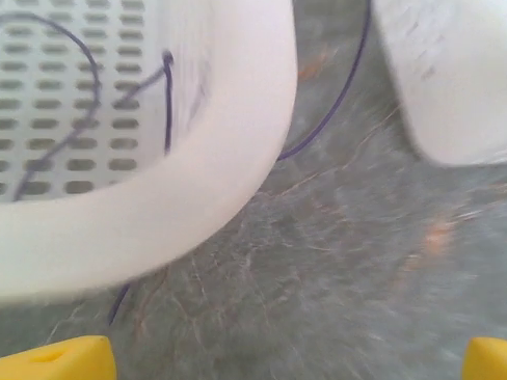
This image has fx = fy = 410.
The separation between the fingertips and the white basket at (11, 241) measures 6.3 cm.
